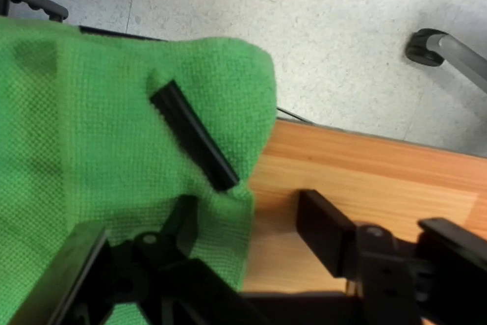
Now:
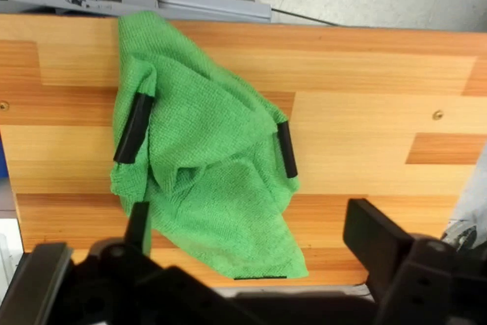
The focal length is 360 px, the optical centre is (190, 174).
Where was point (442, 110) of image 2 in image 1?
hidden
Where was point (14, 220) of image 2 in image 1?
out of view
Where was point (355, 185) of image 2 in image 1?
out of view
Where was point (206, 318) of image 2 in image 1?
on the gripper
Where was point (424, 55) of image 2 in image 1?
[396, 179]
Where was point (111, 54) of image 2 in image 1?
out of view
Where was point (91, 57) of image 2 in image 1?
out of view
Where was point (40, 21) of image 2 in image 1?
out of view
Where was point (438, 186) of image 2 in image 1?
out of view
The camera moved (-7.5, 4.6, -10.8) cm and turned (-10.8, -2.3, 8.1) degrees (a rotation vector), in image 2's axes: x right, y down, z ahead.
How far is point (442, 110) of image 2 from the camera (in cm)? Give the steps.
In image 1: hidden, so can't triangulate
Depth by eye ~ 28.4 cm
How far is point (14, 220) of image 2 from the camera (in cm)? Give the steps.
In image 1: out of view, so can't triangulate
Depth by eye ~ 31.1 cm
